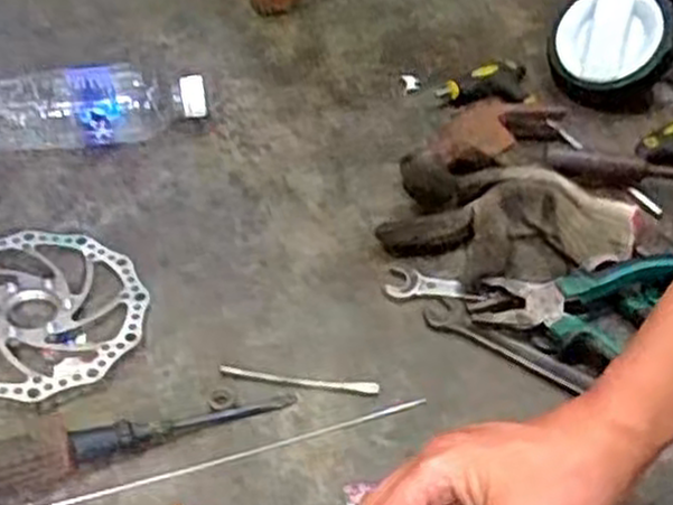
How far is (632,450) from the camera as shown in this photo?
0.403 meters

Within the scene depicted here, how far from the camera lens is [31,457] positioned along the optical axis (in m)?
0.511

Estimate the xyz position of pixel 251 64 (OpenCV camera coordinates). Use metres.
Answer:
(-0.078, -0.171, 0.816)

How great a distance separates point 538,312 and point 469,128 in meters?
0.190

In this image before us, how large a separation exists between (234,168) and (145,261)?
0.394 feet

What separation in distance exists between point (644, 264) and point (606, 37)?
0.265m

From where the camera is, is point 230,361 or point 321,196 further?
point 321,196

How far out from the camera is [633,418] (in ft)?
1.318

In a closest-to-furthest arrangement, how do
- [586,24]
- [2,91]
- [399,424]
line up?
1. [399,424]
2. [2,91]
3. [586,24]

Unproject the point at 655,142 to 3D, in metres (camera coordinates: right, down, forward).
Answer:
(0.264, -0.090, 0.728)

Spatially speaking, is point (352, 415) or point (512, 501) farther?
point (352, 415)

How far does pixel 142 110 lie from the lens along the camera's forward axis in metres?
0.725

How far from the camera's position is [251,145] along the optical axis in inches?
29.37

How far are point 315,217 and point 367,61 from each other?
0.702 ft

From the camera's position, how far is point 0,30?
0.859 m

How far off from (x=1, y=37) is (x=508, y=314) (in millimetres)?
558

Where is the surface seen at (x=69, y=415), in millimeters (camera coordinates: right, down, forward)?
(-171, 105, 563)

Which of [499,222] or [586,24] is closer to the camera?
[499,222]

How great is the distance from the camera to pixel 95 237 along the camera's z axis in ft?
2.167

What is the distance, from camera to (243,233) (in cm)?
67.1

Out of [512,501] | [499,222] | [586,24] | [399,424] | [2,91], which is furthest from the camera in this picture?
[586,24]

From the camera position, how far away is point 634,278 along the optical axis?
606 mm

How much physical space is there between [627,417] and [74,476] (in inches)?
12.65
